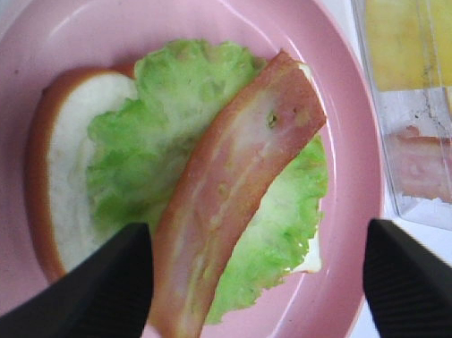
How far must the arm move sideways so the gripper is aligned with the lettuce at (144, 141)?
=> The off-center distance of the lettuce at (144, 141) from the gripper centerline is 4.0 centimeters left.
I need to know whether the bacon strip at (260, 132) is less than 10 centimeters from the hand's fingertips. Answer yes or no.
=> yes
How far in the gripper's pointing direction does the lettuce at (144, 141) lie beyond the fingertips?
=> Measured along the approach axis, the fingertips are short of the lettuce at (144, 141) by 4.7 centimeters.
